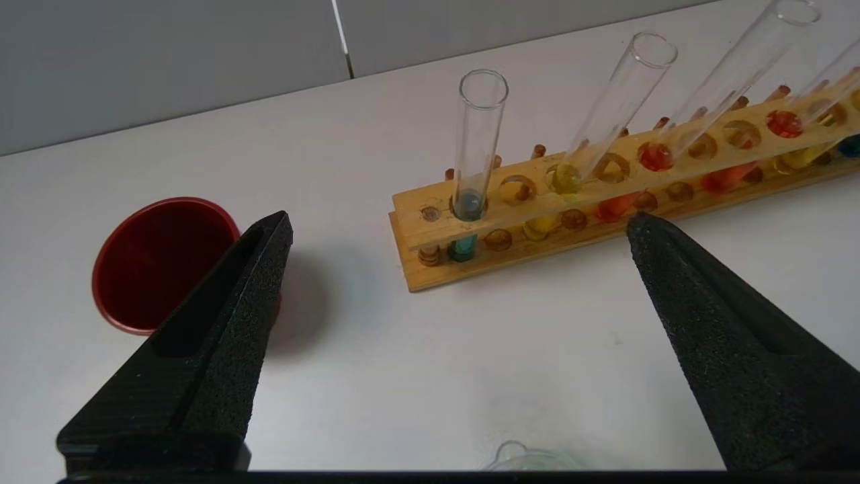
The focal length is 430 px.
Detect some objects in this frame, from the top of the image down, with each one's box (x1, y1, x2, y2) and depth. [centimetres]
- glass test tube: [640, 0, 820, 171], 17.0 cm
- glass test tube: [550, 31, 677, 194], 16.6 cm
- glass test tube: [767, 39, 860, 173], 25.3 cm
- glass test tube: [449, 69, 509, 261], 16.9 cm
- wooden test tube rack: [389, 99, 860, 292], 25.3 cm
- glass test tube: [837, 134, 860, 158], 34.8 cm
- red cup: [92, 197, 240, 335], 27.6 cm
- clear glass container: [485, 440, 581, 471], 27.7 cm

